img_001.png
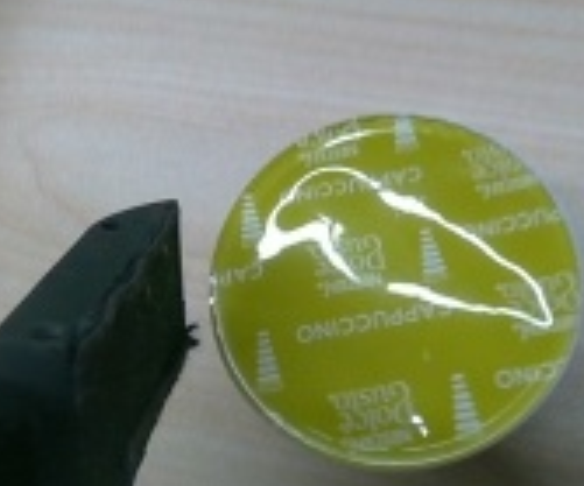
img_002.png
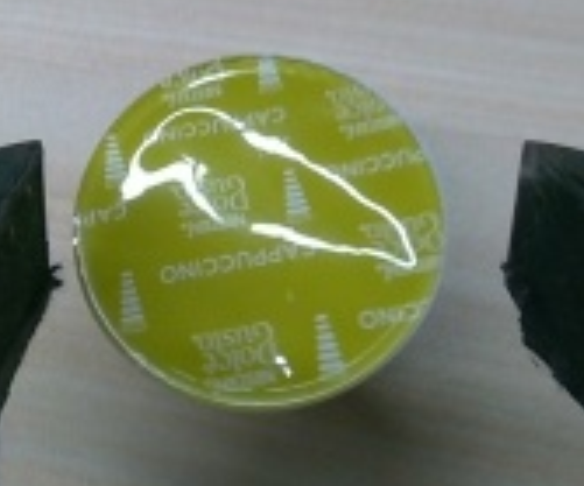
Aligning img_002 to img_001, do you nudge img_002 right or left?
right
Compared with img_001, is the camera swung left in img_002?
no
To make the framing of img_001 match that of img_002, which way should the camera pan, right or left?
right
